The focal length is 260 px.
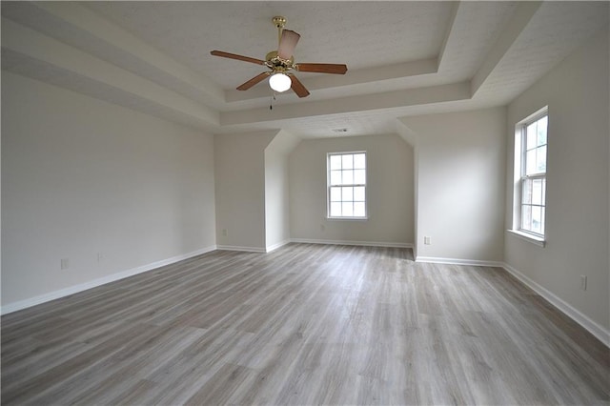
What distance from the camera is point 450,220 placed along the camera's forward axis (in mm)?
4293

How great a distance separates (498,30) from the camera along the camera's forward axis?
2.45 m

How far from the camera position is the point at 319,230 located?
6383 millimetres

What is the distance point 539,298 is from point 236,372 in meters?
3.24

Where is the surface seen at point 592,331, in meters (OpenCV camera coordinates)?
(2.36, 1.05, 2.16)

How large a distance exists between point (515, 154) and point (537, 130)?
1.52ft

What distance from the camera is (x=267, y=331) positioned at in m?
2.29

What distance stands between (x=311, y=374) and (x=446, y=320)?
1.45 m

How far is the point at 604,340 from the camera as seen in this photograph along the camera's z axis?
2.03 m

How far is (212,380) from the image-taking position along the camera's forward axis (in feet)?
5.50

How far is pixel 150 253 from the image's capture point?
13.8ft

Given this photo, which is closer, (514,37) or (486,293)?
(514,37)

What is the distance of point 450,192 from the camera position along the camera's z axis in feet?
14.0

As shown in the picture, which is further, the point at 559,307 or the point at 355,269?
the point at 355,269

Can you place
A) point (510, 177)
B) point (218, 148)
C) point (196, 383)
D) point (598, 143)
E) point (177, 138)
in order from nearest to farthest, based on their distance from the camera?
point (196, 383) → point (598, 143) → point (510, 177) → point (177, 138) → point (218, 148)

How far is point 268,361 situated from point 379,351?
83cm

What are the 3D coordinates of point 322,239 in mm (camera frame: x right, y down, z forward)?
(427, 889, 6371)

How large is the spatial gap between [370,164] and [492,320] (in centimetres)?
405

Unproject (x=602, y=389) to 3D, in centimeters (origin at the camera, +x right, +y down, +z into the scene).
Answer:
(178, 111, 157)

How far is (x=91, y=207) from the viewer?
11.2 ft

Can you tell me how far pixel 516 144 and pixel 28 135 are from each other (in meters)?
5.97

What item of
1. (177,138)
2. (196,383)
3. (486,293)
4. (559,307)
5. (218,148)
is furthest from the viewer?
(218,148)

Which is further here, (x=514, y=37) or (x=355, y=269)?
(x=355, y=269)
